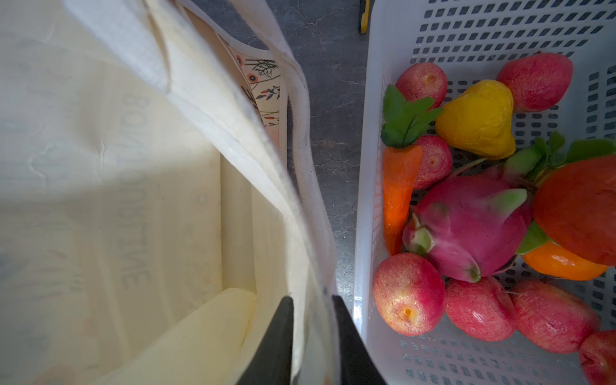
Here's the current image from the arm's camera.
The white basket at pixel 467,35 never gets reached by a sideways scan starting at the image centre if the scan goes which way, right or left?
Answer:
left
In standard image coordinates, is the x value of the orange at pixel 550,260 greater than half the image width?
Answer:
yes
